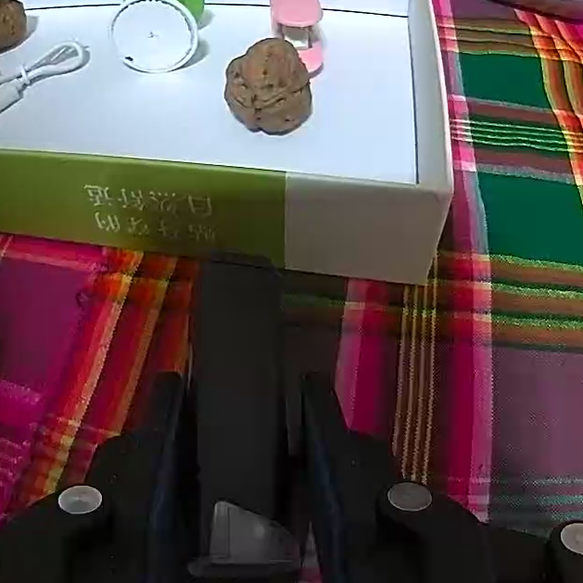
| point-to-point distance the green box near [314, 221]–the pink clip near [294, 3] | 11 cm. |
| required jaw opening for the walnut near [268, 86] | 3 cm. |
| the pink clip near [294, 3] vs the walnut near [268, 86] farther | The pink clip. |
